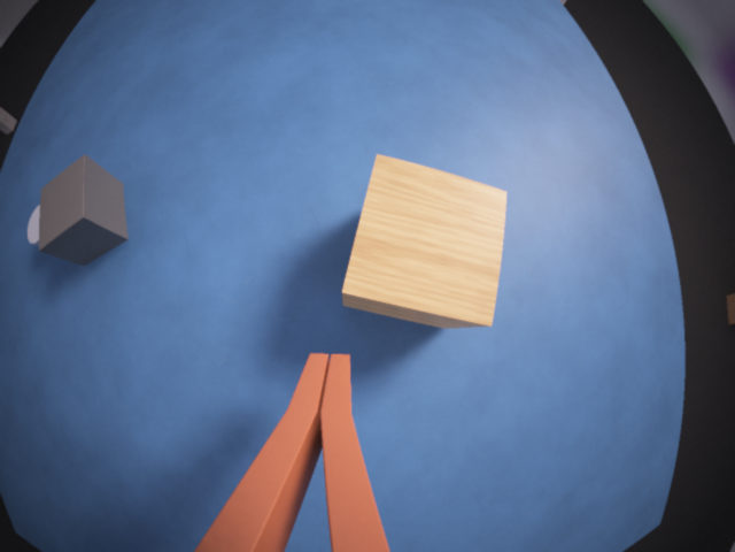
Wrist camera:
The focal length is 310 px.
How far away does the block at x=82, y=213 sit from the point where this was shot? Say it as you would aloud.
Twelve centimetres.
How far is the block at x=82, y=213 located from the cube at x=427, y=247? Say it as you would aloud.
Eighteen centimetres.
How much distance separates the camera from the cube at x=427, y=247? Say it as you would aloud.
Eleven centimetres.
Camera distance of the spot at pixel x=83, y=209? Say it as you would aloud.
Twelve centimetres.
Along the viewing direction, how far away is the spot at pixel x=556, y=144? Say it as you would aloud.
Twenty centimetres.
What's the range from the camera to the spot at pixel x=338, y=337? Say it as you would aloud.
Sixteen centimetres.
